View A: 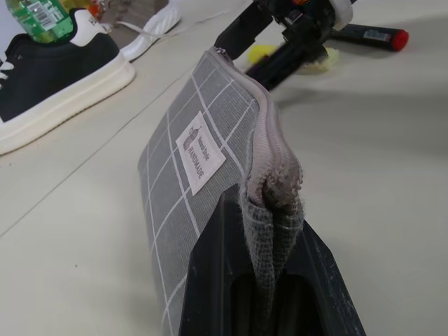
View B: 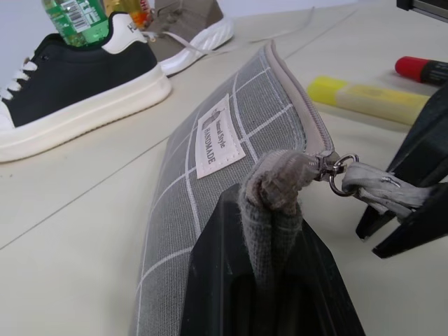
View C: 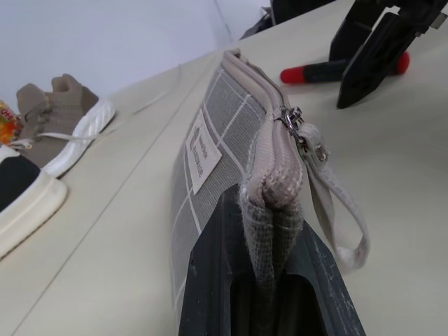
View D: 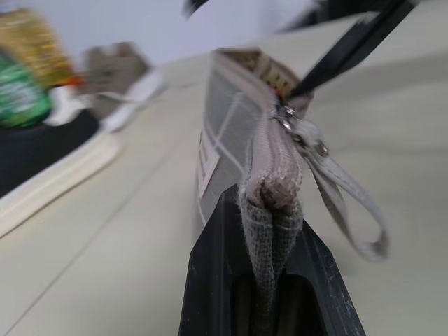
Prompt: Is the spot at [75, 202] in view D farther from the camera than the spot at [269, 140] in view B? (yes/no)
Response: Yes.

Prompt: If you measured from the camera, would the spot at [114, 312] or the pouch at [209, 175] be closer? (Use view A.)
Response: The pouch at [209, 175].

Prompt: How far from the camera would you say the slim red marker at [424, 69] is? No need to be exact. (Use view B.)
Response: 24 cm.

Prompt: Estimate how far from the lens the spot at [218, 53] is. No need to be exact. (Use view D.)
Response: 16 cm.

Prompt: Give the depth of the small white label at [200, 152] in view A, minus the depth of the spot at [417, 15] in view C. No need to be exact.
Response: -3 cm.

